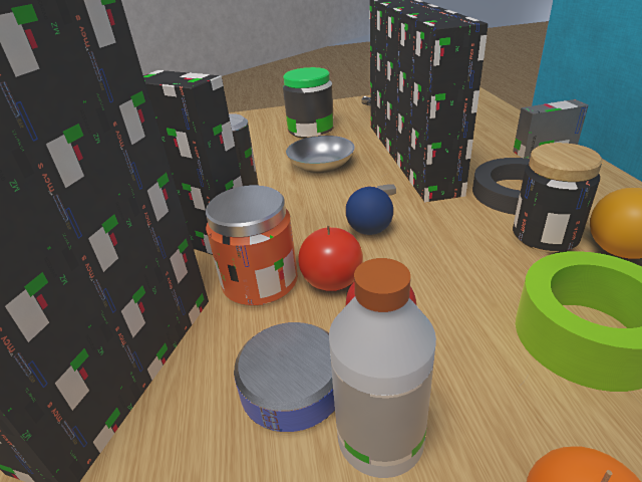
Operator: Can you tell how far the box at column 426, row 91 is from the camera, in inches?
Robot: 20.4
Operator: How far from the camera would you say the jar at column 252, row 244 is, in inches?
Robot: 15.6
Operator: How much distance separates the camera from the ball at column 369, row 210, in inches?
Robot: 19.5
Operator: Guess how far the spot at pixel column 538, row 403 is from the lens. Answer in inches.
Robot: 13.2
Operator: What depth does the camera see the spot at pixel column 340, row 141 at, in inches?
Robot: 28.0
